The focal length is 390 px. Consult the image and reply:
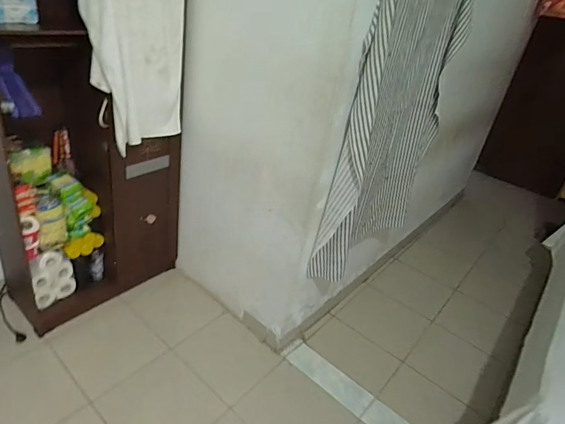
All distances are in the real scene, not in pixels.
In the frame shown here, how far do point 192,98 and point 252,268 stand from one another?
2.742ft

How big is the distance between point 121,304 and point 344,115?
138.1 centimetres

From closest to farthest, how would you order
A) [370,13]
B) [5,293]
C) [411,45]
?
[370,13]
[411,45]
[5,293]

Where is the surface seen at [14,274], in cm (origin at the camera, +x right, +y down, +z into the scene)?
(-128.3, 30.1, 175.8)

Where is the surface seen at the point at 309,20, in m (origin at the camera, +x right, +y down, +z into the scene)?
(0.083, -0.630, 1.281)

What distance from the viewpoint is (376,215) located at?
187.0 cm

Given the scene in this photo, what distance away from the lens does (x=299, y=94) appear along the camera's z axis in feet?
4.495

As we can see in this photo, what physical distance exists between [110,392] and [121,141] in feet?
3.326

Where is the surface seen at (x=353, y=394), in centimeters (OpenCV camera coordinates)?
(29.1, 78.1, 176.1)

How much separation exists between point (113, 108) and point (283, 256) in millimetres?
889

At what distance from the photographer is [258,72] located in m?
1.496

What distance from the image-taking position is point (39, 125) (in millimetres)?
1662

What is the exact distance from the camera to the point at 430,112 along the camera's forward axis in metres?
1.722

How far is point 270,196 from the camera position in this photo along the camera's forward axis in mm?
1572

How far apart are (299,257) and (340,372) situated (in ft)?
2.108

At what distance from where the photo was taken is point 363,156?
1358 mm

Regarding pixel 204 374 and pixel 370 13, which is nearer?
pixel 370 13

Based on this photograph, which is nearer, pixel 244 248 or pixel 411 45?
pixel 411 45

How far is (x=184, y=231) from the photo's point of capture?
81.55 inches

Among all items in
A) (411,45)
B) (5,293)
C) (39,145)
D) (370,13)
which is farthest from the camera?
(5,293)

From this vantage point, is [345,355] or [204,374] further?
[345,355]

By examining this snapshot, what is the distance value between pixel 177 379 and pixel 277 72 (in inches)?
53.28

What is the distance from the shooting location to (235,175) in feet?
5.565
